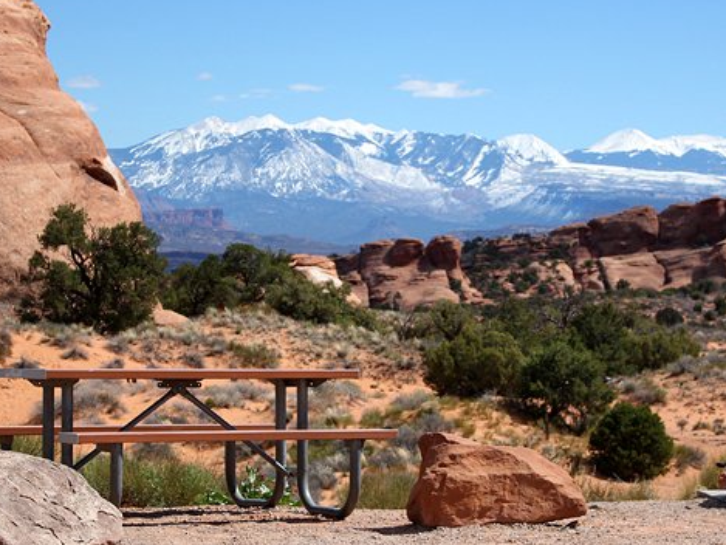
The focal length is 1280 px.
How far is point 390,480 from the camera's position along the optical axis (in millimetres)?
10931

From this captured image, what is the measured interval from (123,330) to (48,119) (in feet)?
32.7

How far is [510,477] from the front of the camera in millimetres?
8412

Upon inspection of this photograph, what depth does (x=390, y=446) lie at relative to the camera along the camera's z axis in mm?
19048

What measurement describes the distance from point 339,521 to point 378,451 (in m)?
9.80

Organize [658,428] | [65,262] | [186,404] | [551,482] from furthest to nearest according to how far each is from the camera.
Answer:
[65,262], [186,404], [658,428], [551,482]

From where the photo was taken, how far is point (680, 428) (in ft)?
74.8

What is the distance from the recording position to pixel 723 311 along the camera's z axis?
2220 inches

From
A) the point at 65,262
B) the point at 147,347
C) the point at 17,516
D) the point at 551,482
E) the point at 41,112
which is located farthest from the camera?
the point at 41,112

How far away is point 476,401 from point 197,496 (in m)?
13.7

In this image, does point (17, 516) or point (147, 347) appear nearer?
point (17, 516)

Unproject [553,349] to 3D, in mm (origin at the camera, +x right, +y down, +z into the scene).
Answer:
(3348, 1348, 22521)

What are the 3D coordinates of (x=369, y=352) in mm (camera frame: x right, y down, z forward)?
(141, 1799, 28957)

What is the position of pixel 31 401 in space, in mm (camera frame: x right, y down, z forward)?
(-5706, 2227, 22195)

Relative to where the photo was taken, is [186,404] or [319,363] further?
[319,363]

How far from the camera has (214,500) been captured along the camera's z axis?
10028 millimetres

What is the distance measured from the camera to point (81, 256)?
101 ft

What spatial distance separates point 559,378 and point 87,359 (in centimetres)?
917

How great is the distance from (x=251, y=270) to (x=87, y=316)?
1028 centimetres

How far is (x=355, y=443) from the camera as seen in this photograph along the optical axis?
334 inches

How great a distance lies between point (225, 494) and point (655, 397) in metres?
16.5

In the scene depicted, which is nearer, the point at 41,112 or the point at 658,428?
the point at 658,428

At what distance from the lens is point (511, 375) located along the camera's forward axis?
23.8 meters
